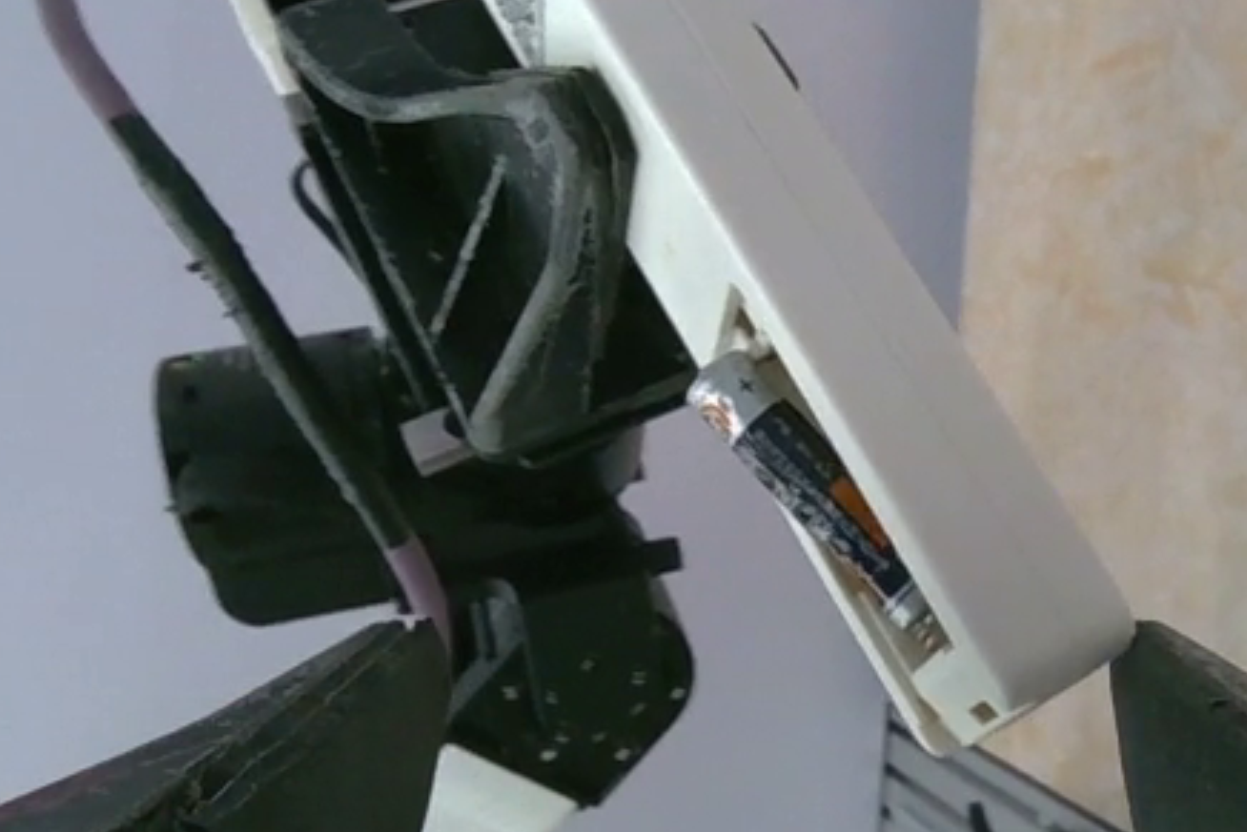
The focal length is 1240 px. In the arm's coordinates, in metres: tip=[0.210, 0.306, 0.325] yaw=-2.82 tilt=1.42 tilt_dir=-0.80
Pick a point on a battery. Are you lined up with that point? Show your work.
Battery: at (753, 416)
Going straight down, the gripper lands at: (889, 649)
Gap right in the image ≈ -0.003 m
Gap up in the image ≈ 0.029 m
Image right, in the arm's axes = (cos(yaw), sin(yaw)) = (cos(-2.82), sin(-2.82)) = (-0.949, -0.316)
Image up, in the arm's axes = (-sin(yaw), cos(yaw)) = (0.316, -0.949)
Move = gap right × image right + gap up × image up = -0.003 × (-0.949, -0.316) + 0.029 × (0.316, -0.949) = (0.012, -0.027) m
Target = tip + move = (0.210, 0.306) + (0.012, -0.027) = (0.222, 0.279) m
Distance to move = √(0.012² + (-0.027)²) = 0.030 m
Lined up (within 0.02 m)? 0.030 ≥ 0.02, so no
